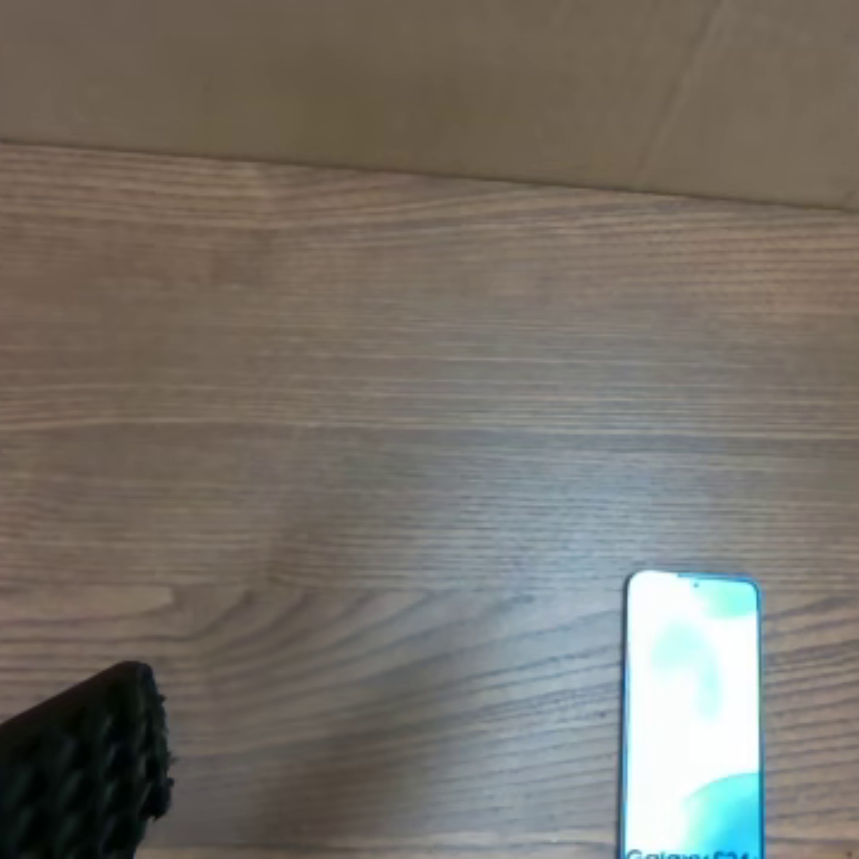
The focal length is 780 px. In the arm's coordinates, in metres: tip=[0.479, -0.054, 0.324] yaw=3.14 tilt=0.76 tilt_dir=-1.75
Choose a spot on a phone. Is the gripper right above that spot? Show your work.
Phone: pixel (693, 750)
Where the gripper would land: (430, 672)
Gap right in the image ≈ 0.139 m
Gap up in the image ≈ -0.039 m
Image right, in the arm's axes = (cos(yaw), sin(yaw)) = (cos(3.14), sin(3.14)) = (-1.000, 0.002)
Image up, in the arm's axes = (-sin(yaw), cos(yaw)) = (-0.002, -1.000)
Move = gap right × image right + gap up × image up = 0.139 × (-1.000, 0.002) + (-0.039) × (-0.002, -1.000) = (-0.139, 0.039) m
New position = tip + move = (0.479, -0.054) + (-0.139, 0.039) = (0.340, -0.015) m
Length of the move = √((-0.139)² + 0.039²) = 0.144 m
Lined up (within 0.02 m)? 0.144 ≥ 0.02, so no
